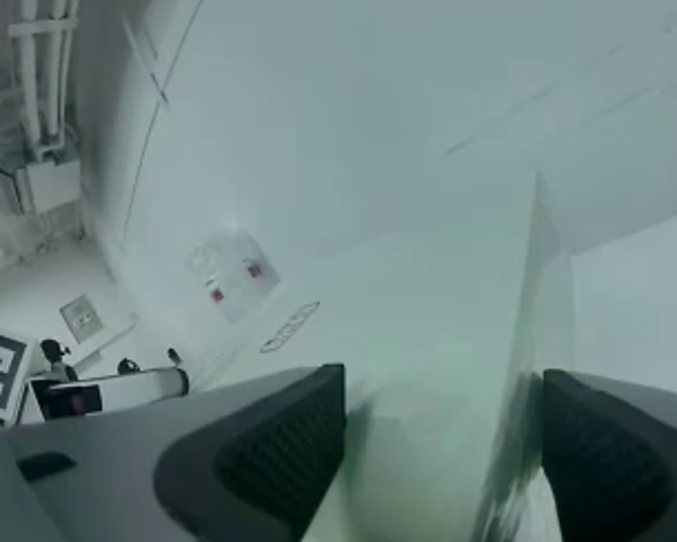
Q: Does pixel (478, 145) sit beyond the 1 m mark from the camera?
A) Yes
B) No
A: B
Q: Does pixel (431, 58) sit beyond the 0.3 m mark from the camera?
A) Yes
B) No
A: A
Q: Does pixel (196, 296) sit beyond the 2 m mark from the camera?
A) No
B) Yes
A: B
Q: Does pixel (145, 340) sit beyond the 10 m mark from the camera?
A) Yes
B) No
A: B
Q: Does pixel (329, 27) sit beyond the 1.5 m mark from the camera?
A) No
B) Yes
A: A
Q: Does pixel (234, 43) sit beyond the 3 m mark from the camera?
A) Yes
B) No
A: B
